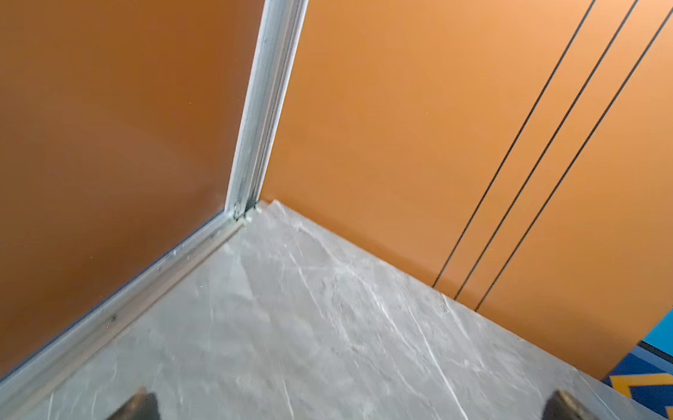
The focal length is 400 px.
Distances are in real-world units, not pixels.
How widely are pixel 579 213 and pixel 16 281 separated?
61.3 centimetres

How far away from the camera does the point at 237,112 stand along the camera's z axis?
565mm

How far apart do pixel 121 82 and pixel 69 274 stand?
188mm

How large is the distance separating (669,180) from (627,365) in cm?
26.8

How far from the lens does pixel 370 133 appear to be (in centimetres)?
57.0

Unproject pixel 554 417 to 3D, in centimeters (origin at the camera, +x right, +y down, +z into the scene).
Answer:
(5.1, 4.5, 9.4)

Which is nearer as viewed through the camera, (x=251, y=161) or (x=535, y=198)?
(x=535, y=198)

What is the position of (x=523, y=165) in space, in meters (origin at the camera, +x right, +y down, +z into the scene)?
(0.246, -0.055, 0.512)

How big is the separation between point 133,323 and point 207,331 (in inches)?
2.89

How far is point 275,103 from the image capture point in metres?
0.592

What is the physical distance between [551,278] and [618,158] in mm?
179

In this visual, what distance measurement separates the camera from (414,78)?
0.517 meters

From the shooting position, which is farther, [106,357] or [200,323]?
[200,323]

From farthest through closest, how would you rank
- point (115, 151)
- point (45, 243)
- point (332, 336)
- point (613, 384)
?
point (613, 384), point (332, 336), point (115, 151), point (45, 243)

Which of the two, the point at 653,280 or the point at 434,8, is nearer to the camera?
the point at 434,8

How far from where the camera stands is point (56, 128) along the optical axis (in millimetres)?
319

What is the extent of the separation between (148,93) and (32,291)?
0.198m

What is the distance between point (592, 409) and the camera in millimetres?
531

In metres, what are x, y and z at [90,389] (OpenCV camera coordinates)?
(-0.213, 0.145, 0.364)

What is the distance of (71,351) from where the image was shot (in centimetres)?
41.4

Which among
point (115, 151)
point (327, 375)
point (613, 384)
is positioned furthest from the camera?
point (613, 384)

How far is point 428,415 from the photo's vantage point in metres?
0.447

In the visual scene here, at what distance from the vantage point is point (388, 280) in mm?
601
